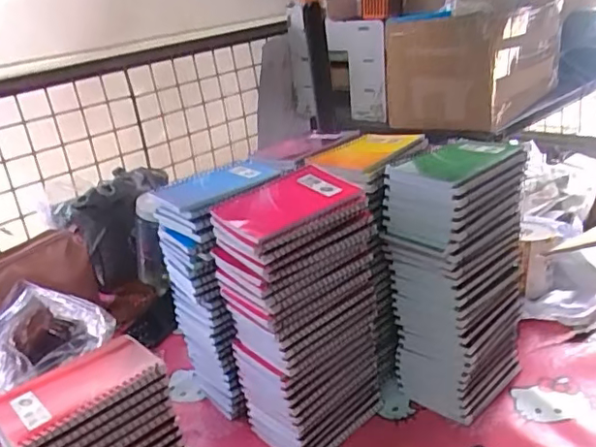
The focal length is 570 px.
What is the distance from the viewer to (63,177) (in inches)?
40.83

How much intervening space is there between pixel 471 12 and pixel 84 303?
0.80 meters

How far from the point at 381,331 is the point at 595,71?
1128 millimetres

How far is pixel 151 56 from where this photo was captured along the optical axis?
1.15m

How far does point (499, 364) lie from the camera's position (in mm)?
665

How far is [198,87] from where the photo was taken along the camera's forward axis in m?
1.22

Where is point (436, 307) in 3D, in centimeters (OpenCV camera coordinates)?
(14.9, 9.1, 61.6)

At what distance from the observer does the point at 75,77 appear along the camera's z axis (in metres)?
1.02

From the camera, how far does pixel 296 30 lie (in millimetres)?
1287

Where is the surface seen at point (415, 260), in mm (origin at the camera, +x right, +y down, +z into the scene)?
(126, 40, 615)

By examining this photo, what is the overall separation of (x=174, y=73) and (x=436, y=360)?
2.652 feet

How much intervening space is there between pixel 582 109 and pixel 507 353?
1.29 m

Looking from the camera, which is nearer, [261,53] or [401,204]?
[401,204]

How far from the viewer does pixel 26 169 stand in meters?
1.00

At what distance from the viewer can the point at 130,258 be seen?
3.460 ft

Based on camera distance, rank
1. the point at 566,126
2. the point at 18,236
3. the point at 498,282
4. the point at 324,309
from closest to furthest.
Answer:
the point at 324,309 < the point at 498,282 < the point at 18,236 < the point at 566,126

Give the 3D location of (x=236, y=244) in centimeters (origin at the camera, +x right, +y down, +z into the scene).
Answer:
(-5.6, 2.0, 52.2)

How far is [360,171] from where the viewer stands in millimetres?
615

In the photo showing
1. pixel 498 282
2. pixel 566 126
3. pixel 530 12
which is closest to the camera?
pixel 498 282

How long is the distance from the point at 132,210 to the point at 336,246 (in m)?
0.56

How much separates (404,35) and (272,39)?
353 millimetres

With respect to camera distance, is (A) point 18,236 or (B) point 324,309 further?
(A) point 18,236
